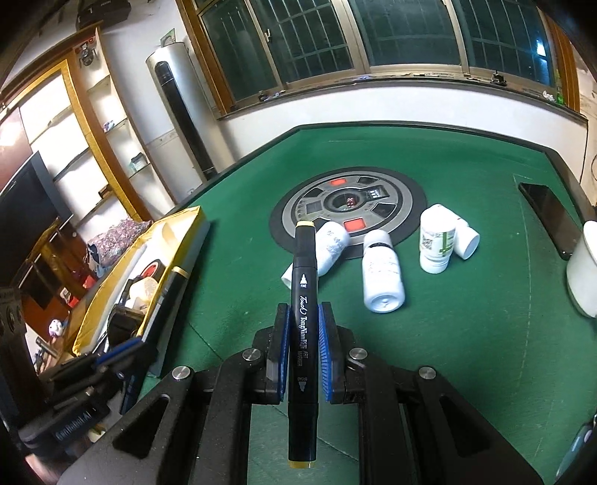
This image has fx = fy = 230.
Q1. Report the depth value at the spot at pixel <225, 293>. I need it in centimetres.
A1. about 25.6cm

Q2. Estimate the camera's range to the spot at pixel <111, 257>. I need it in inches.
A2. about 47.3in

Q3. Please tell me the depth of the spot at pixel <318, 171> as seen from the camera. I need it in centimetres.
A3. about 42.3cm

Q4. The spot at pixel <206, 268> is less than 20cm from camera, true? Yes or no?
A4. no

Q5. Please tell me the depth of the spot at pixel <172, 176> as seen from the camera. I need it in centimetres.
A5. about 182.5cm

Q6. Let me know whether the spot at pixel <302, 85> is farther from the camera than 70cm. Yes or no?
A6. yes

